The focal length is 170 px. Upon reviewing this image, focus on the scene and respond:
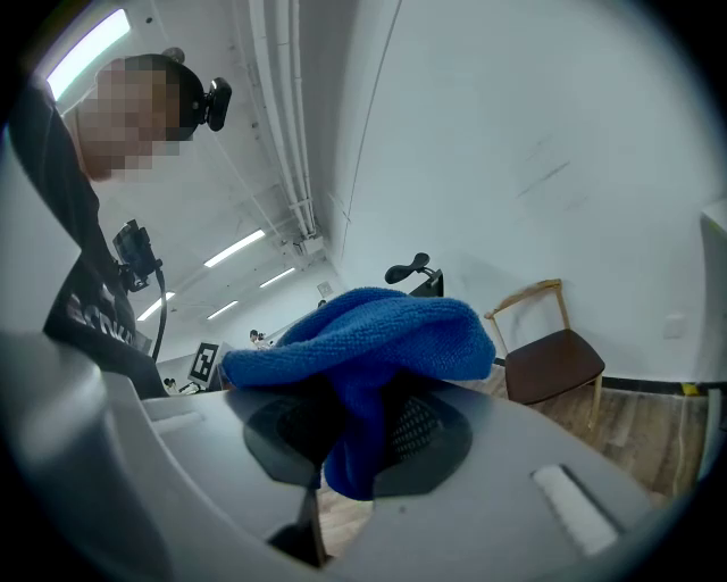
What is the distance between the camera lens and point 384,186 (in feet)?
4.514

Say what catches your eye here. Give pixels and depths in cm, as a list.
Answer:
- blue cloth (364, 341): 7.0 cm

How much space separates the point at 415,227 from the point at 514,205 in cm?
79.1

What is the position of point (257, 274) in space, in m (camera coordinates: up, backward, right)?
(0.366, -4.793, -3.294)

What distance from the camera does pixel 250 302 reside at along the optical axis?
17.120 ft

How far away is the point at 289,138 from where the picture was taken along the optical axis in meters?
1.356

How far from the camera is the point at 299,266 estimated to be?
549.2 centimetres

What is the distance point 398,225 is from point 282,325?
5084mm

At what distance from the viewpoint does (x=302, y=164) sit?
1.765 meters

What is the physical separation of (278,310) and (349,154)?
5.139 metres

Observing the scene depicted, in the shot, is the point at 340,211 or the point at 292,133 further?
the point at 340,211

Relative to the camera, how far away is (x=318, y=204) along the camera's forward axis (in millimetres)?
3437

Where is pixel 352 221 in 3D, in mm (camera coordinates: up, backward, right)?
(947, -2392, -165)

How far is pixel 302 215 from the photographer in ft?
9.625

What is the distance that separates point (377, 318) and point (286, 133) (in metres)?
2.147

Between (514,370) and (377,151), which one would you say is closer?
(514,370)

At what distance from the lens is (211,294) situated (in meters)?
4.112

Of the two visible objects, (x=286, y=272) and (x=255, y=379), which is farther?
(x=286, y=272)
